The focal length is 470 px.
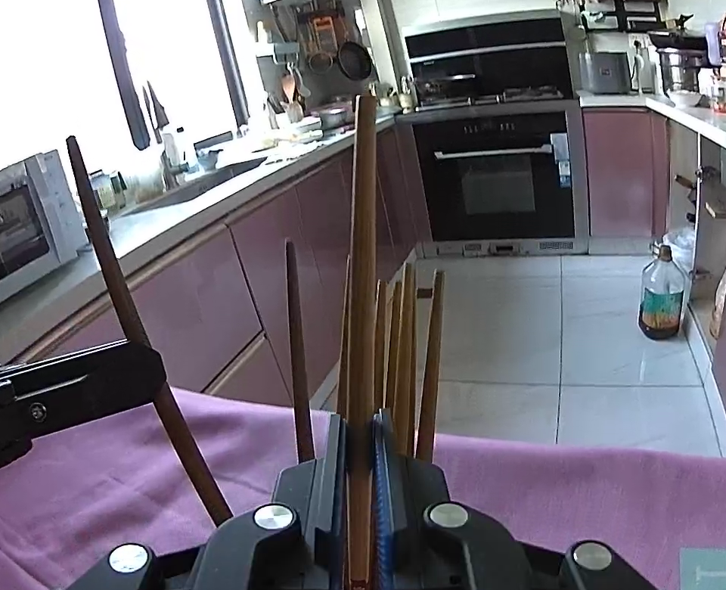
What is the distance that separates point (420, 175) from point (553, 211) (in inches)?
26.37

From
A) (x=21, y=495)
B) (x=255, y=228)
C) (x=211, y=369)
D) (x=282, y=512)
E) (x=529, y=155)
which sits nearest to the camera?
(x=282, y=512)

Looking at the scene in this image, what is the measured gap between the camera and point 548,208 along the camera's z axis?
2062 millimetres

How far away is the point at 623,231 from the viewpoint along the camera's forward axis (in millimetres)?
1961

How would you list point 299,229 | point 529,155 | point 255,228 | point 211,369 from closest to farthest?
point 211,369, point 255,228, point 299,229, point 529,155

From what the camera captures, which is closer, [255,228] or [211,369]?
[211,369]

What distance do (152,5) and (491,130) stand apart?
160.8 cm

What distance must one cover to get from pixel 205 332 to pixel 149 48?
4.422ft

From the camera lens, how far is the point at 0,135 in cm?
101.1

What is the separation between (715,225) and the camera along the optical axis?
1.182m

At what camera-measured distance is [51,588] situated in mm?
246

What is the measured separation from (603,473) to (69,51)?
178.9 centimetres

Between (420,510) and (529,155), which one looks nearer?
(420,510)

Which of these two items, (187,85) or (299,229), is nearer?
(299,229)

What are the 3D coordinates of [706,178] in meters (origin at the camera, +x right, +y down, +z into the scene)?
(1.086, -0.381, 1.139)

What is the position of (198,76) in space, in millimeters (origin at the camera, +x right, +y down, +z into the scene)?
(-742, -1004, 1854)

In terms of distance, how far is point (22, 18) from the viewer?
99.7cm

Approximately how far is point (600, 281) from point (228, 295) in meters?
1.575

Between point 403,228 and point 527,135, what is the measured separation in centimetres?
74.8

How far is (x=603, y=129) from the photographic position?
1.771 metres

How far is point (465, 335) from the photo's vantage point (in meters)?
1.738

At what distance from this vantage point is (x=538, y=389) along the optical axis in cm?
138.3

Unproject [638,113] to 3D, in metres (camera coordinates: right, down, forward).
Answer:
(1.208, -0.805, 1.666)
